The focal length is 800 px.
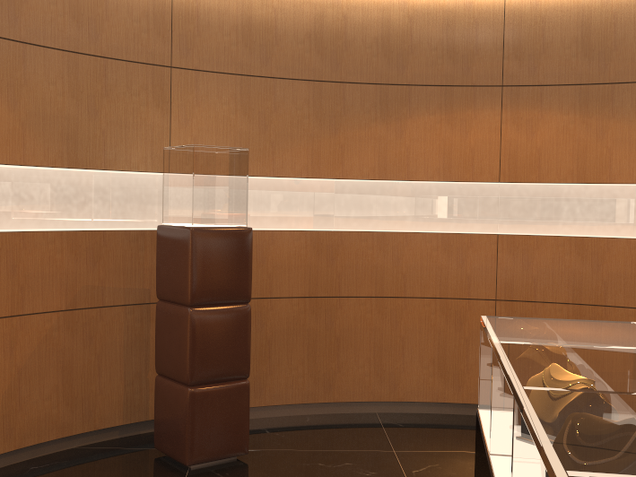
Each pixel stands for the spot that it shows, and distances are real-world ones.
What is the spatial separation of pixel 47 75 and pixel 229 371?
2173mm

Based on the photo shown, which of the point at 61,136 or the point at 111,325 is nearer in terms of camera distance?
the point at 61,136

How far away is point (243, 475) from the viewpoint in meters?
4.82

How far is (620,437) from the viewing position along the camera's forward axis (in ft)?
4.96

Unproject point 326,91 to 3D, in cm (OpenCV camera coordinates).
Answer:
(7, -113, 611)

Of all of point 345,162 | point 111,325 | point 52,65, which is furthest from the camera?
point 345,162

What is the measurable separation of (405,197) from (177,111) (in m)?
1.89

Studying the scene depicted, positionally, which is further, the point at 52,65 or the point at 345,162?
the point at 345,162

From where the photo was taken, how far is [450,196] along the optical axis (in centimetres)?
625

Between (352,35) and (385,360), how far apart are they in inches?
101

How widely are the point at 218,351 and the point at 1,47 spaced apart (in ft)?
7.33

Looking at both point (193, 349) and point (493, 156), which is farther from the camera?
point (493, 156)

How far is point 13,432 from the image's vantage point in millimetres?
4850

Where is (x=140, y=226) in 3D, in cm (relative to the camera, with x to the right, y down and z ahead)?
(-123, -8, 550)

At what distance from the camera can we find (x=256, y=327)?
6.01 metres

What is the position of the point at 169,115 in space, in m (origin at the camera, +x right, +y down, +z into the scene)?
(-1.04, -0.87, 5.59)

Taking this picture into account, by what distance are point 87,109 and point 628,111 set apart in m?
3.87

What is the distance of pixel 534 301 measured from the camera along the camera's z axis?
6.19 m

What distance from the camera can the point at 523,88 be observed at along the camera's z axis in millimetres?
6144

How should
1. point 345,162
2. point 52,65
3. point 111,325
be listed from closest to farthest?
point 52,65, point 111,325, point 345,162

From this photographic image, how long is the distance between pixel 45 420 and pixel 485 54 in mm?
4147

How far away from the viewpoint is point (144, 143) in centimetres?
548

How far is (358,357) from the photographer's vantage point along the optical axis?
6263 millimetres
